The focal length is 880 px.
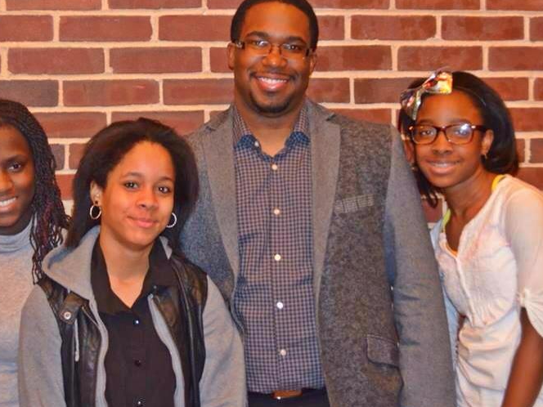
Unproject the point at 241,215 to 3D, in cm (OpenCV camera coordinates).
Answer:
(-8, 3, 231)

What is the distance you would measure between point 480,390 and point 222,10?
1.35 metres

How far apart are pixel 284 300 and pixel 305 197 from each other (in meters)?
0.28

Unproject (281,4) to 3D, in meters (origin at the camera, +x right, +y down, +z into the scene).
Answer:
(0.03, -0.53, 2.33)

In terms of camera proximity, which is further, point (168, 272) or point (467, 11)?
point (467, 11)

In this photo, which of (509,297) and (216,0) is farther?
(216,0)

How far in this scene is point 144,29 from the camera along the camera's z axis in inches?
105

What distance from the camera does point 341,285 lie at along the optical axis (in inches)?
88.8

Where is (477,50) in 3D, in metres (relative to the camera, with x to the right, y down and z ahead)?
(0.66, -0.50, 2.85)

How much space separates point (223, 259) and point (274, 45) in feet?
1.90

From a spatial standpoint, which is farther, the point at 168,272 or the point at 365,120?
the point at 365,120

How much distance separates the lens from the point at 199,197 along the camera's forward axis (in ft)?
7.61

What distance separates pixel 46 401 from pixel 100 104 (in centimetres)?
100

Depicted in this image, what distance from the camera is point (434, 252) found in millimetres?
2451

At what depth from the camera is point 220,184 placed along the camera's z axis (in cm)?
232

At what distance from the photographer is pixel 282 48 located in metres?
2.31

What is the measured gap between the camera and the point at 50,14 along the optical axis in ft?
8.64

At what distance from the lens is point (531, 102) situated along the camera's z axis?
2.89 meters

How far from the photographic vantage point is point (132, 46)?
8.80 ft

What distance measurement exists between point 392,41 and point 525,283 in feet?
3.16

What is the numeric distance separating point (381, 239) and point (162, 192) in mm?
595
